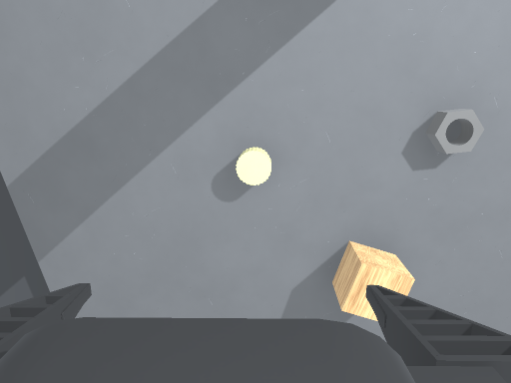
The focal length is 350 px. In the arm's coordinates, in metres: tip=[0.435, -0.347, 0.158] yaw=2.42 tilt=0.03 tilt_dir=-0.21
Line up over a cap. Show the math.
Cap: at (254, 166)
Spot straight below the gripper: (253, 165)
Gap right in the image ≈ 0.000 m
Gap up in the image ≈ -0.001 m
Image right, in the arm's axes = (cos(yaw), sin(yaw)) = (cos(2.42), sin(2.42)) = (-0.751, 0.661)
Image up, in the arm's axes = (-sin(yaw), cos(yaw)) = (-0.661, -0.751)
Move = gap right × image right + gap up × image up = 0.000 × (-0.751, 0.661) + (-0.001) × (-0.661, -0.751) = (0.001, 0.001) m
Target = tip + move = (0.435, -0.347) + (0.001, 0.001) = (0.436, -0.346) m
Distance to move = √(0.001² + 0.001²) = 0.001 m
Lined up before the move (within 0.02 m)? 0.001 < 0.02, so yes
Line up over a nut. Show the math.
Nut: at (465, 136)
Spot straight below the gripper: (253, 165)
Gap right in the image ≈ 0.202 m
Gap up in the image ≈ 0.027 m
Image right, in the arm's axes = (cos(yaw), sin(yaw)) = (cos(2.42), sin(2.42)) = (-0.751, 0.661)
Image up, in the arm's axes = (-sin(yaw), cos(yaw)) = (-0.661, -0.751)
Move = gap right × image right + gap up × image up = 0.202 × (-0.751, 0.661) + 0.027 × (-0.661, -0.751) = (-0.170, 0.113) m
Target = tip + move = (0.435, -0.347) + (-0.170, 0.113) = (0.265, -0.234) m
Distance to move = √((-0.170)² + 0.113²) = 0.204 m
Lined up before the move (within 0.02 m)? 0.204 ≥ 0.02, so no
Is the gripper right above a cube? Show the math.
Cube: at (367, 271)
Spot straight below the gripper: (253, 165)
Gap right in the image ≈ 0.108 m
Gap up in the image ≈ -0.095 m
Image right, in the arm's axes = (cos(yaw), sin(yaw)) = (cos(2.42), sin(2.42)) = (-0.751, 0.661)
Image up, in the arm's axes = (-sin(yaw), cos(yaw)) = (-0.661, -0.751)
Move = gap right × image right + gap up × image up = 0.108 × (-0.751, 0.661) + (-0.095) × (-0.661, -0.751) = (-0.018, 0.143) m
Target = tip + move = (0.435, -0.347) + (-0.018, 0.143) = (0.417, -0.204) m
Distance to move = √((-0.018)² + 0.143²) = 0.144 m
Lined up (within 0.02 m)? 0.144 ≥ 0.02, so no
